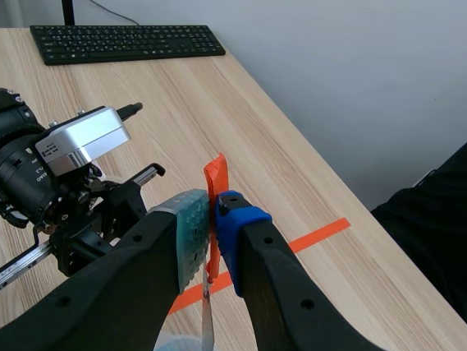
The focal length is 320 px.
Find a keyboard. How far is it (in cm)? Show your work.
Position in the image: (124, 41)
Edge pixels: (36, 45), (221, 45)
Apparent span = 221 - 36 = 185 px
Real span ≈ 40.8 cm
Distance = focal length · real span / apparent span = 320 · 40.8 / 185 = 70.6 cm
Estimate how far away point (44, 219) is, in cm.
22.5
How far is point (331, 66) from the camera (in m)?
0.877
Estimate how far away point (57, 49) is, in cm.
62.3
